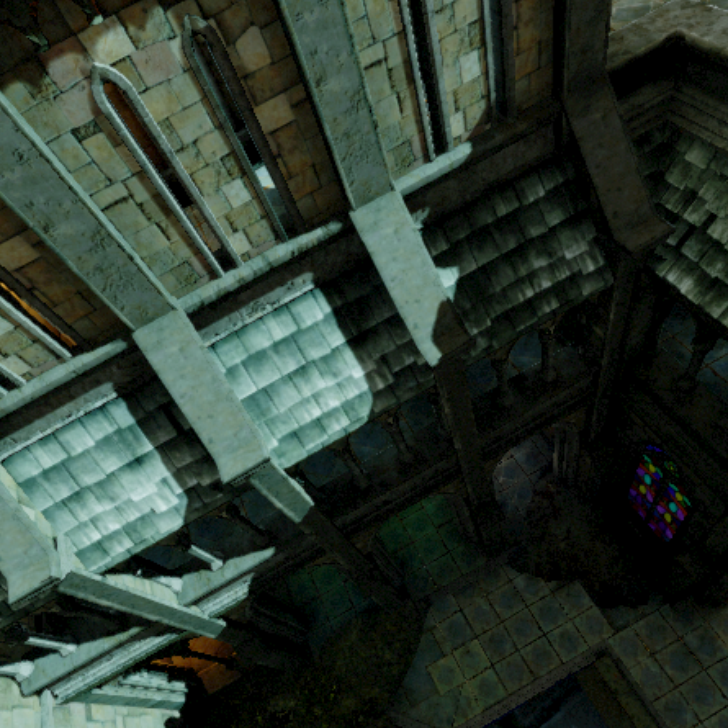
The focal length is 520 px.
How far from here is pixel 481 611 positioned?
13.7 meters

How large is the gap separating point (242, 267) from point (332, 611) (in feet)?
37.2

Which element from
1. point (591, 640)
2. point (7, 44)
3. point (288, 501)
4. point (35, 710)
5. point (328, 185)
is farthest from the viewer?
point (591, 640)

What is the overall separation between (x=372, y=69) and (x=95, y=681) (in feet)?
38.4

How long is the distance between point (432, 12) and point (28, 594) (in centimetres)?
860

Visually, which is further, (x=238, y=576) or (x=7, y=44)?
(x=238, y=576)

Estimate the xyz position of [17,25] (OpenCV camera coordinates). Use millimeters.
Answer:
(-2867, -2765, 4799)

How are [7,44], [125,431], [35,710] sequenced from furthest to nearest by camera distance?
[35,710]
[125,431]
[7,44]

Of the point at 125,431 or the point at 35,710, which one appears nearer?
the point at 125,431

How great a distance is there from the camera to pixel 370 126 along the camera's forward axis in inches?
253

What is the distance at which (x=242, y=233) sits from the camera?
6896mm

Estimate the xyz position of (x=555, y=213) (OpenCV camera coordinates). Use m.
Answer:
(2.87, -2.19, 8.02)

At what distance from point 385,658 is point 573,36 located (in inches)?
543

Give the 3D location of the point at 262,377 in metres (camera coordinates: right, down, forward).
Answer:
(-1.47, 0.23, 7.71)

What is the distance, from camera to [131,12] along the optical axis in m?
5.11

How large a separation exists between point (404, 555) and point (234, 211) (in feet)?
38.0

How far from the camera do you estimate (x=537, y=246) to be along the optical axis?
806 centimetres

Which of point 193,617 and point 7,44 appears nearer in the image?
point 7,44

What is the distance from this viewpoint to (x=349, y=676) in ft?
43.8

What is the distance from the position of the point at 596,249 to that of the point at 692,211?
134 cm

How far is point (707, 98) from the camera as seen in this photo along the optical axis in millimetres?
7593

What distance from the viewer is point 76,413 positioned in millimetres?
7498

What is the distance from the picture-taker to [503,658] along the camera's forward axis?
12.8m
